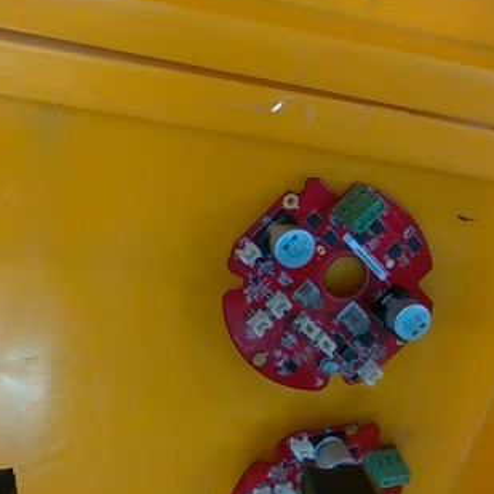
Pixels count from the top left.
Prompt: Quick one: is the round red circuit board @ (290,325) under 20 cm wide?
1: No
2: Yes
Response: 2

Prompt: The round red circuit board @ (290,325) — depth?
1: 26.2 cm
2: 16.8 cm
Response: 1

